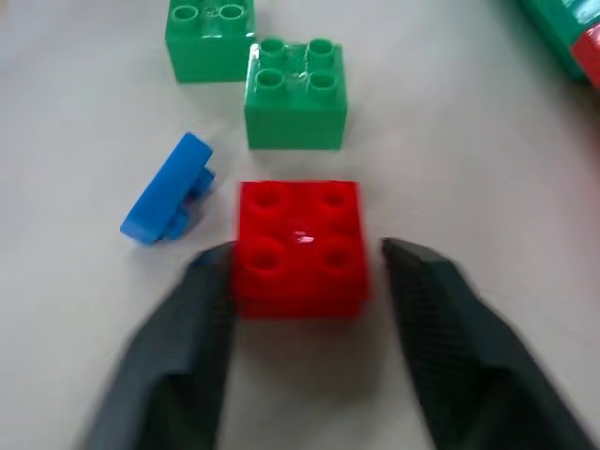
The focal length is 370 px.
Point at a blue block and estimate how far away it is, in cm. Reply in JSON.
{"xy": [159, 215], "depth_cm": 10.1}
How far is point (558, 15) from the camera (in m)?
0.133
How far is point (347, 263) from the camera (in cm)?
9.1
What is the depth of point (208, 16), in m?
0.137
